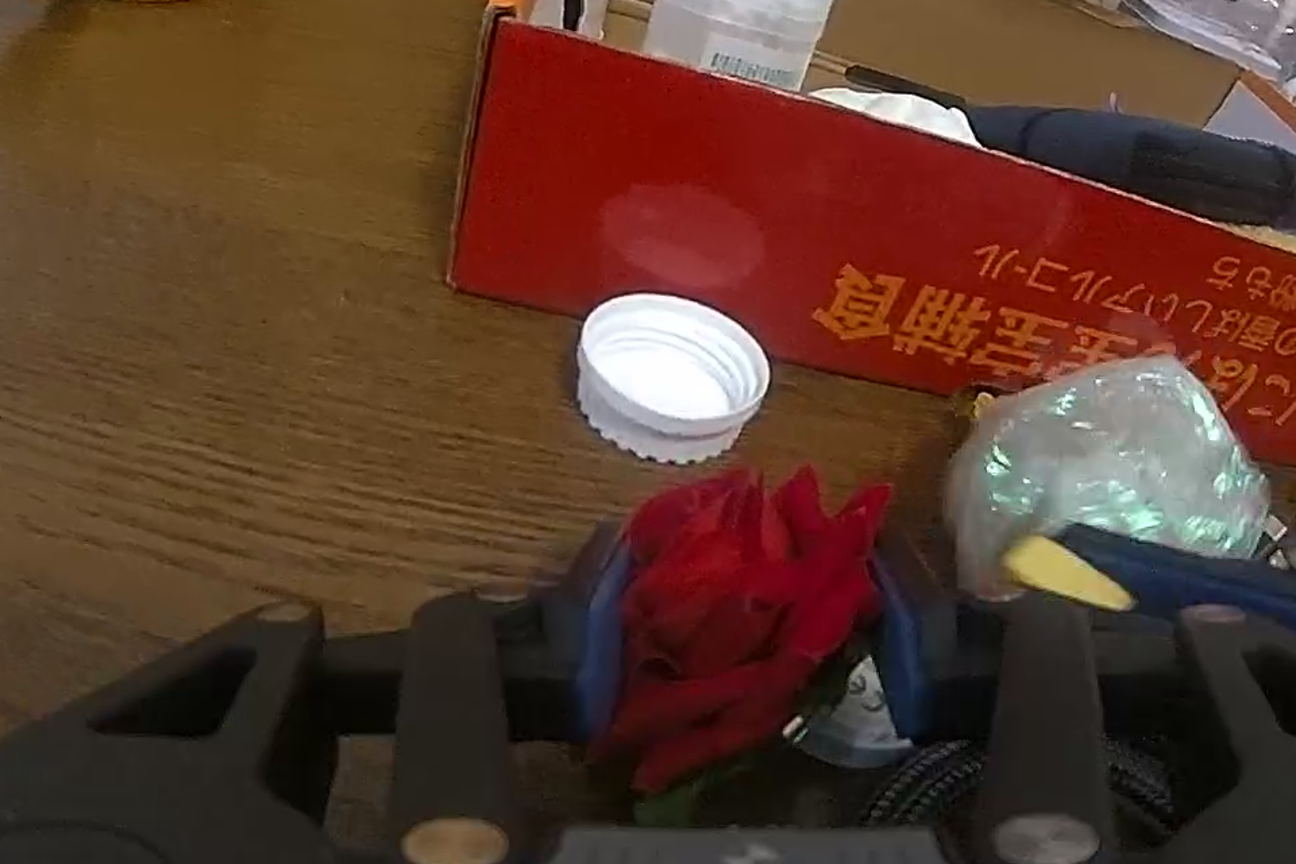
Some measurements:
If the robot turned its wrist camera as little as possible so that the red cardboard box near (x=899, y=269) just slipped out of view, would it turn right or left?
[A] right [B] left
B
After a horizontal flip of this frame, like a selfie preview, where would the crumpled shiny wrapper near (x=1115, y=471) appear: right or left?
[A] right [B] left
B
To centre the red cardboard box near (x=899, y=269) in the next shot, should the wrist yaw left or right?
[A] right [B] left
A
